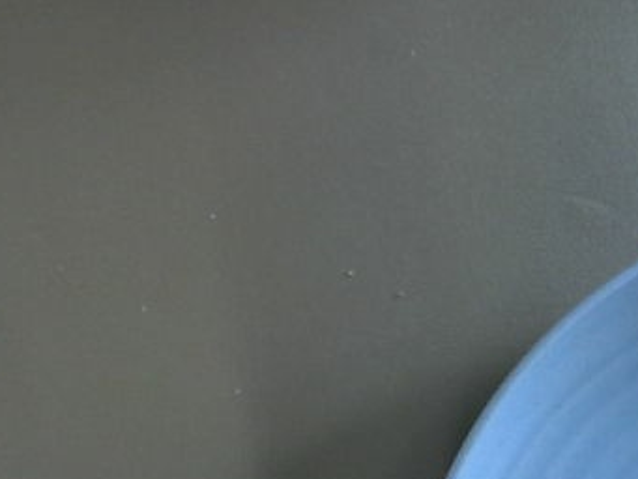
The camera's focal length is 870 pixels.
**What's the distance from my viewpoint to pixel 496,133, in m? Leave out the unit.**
0.235

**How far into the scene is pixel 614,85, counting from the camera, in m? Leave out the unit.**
0.242

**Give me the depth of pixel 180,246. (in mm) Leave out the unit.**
218

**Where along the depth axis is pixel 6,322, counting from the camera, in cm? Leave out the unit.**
20.8

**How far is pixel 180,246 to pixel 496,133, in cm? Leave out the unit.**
8.8

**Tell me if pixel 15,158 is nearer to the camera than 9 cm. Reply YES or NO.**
NO

